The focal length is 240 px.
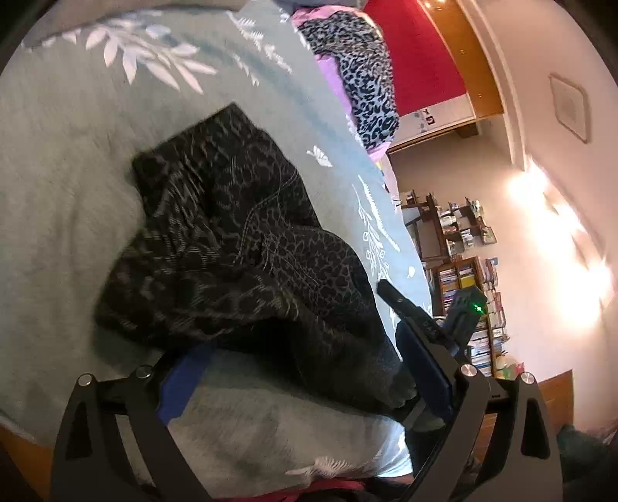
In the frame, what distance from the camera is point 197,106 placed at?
0.182 metres

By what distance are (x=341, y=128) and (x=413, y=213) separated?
3.501 m

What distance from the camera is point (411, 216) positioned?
3634 millimetres

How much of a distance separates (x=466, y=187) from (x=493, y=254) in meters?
1.554

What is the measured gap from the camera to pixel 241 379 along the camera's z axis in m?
0.165

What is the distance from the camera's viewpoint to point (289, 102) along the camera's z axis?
35.1 centimetres

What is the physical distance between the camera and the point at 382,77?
827 millimetres

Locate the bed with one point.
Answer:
(58, 162)

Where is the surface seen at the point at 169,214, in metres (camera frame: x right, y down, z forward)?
(-0.084, -0.025, 0.127)

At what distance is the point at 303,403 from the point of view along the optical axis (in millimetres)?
210

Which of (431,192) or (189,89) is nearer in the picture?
(189,89)

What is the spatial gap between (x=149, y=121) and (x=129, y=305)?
14.4cm

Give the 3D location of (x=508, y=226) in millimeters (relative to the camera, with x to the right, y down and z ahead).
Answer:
(2948, -421, 2530)

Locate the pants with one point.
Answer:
(247, 247)

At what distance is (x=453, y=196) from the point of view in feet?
11.485

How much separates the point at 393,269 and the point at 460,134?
5621 millimetres

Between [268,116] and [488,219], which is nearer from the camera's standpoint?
[268,116]

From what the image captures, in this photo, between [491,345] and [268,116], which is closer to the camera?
[268,116]

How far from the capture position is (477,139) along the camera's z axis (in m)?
3.860
